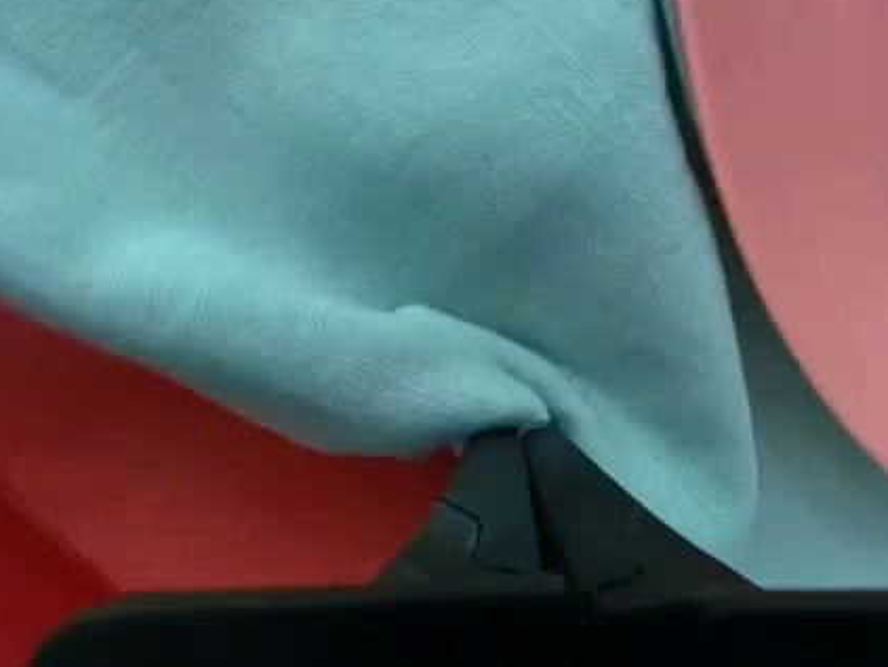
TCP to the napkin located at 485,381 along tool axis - 0.6 cm
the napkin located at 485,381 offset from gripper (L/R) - Left 0.7 cm
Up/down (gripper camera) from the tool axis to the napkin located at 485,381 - Up
